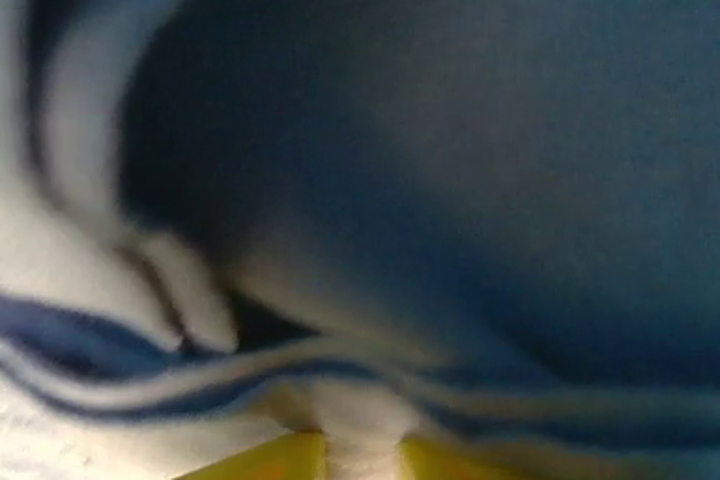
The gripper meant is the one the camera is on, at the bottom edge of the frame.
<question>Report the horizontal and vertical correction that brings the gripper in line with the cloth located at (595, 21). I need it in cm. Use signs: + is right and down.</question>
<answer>[1.7, -6.0]</answer>
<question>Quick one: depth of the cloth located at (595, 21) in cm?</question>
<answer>5.5</answer>
